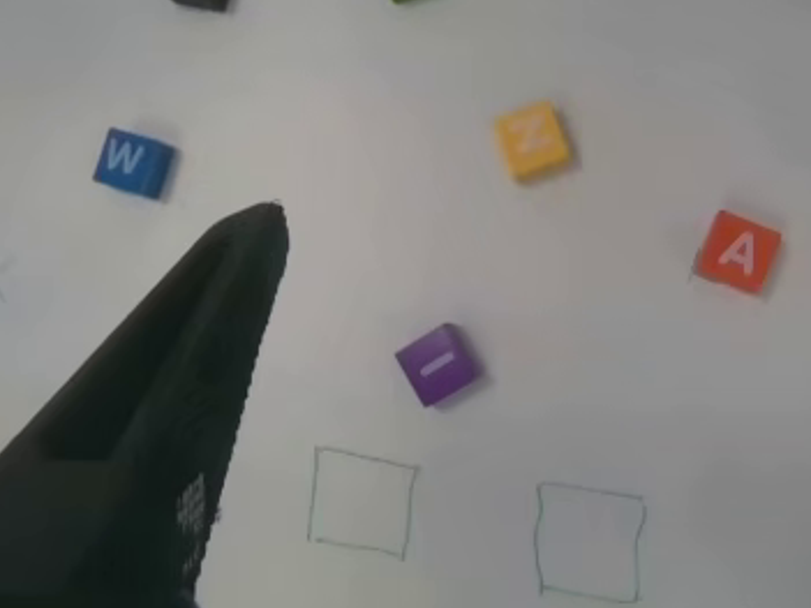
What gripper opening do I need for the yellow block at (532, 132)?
Approx. 2.9 cm
